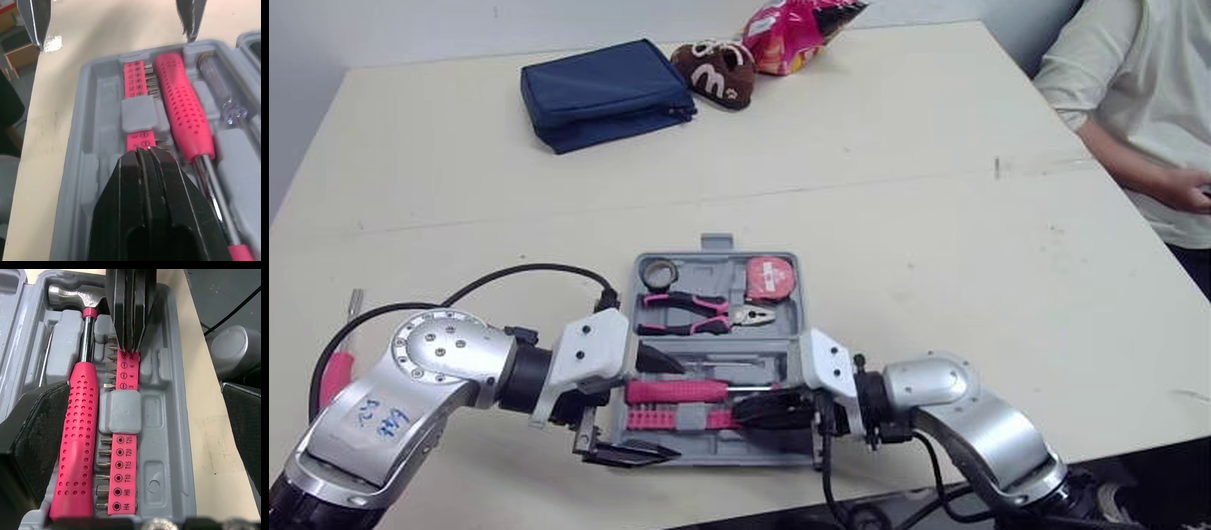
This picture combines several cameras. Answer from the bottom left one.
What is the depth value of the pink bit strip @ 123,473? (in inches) 4.9in
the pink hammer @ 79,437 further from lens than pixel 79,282 no
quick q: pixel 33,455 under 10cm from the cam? yes
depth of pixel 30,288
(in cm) 16.9cm
